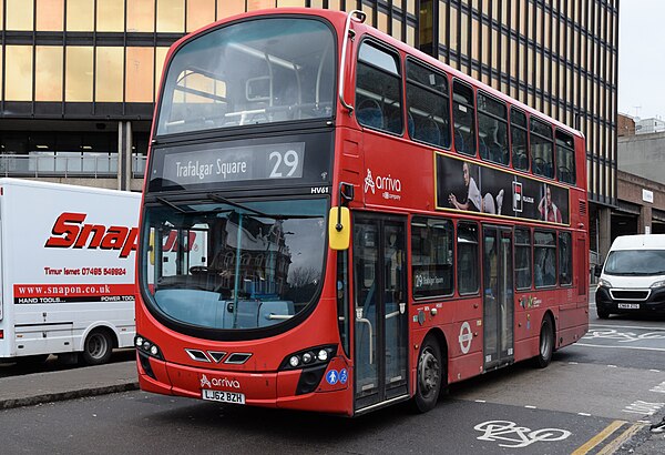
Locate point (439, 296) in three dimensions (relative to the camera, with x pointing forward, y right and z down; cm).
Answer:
(962, 131, 85)

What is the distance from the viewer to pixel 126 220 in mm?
14445

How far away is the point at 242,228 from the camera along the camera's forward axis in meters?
7.84

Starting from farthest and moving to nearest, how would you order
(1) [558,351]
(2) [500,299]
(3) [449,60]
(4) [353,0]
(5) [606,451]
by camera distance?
1. (3) [449,60]
2. (4) [353,0]
3. (1) [558,351]
4. (2) [500,299]
5. (5) [606,451]

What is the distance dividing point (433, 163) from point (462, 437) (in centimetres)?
328

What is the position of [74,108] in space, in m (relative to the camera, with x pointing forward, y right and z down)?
(34.09, -11.23, -5.19)

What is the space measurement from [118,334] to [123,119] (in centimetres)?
2175

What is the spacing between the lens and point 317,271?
7441 mm

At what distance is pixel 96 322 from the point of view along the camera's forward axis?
1373 cm

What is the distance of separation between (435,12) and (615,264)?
76.1 ft

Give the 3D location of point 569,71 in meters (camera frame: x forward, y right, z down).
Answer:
(56.97, 17.23, -11.34)

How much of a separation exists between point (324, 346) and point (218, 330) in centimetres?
108

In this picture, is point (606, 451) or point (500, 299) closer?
point (606, 451)

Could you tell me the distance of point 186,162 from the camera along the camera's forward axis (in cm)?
832

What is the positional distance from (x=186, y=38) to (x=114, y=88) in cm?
2688

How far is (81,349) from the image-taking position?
13.4 metres

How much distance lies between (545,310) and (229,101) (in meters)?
7.48

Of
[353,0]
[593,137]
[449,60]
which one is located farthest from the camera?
[593,137]

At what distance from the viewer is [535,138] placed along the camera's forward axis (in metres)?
13.2

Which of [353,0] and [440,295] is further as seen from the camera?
[353,0]

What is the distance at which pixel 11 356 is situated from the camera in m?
12.1

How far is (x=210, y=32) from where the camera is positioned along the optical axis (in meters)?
8.70

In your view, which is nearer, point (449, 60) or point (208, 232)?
point (208, 232)
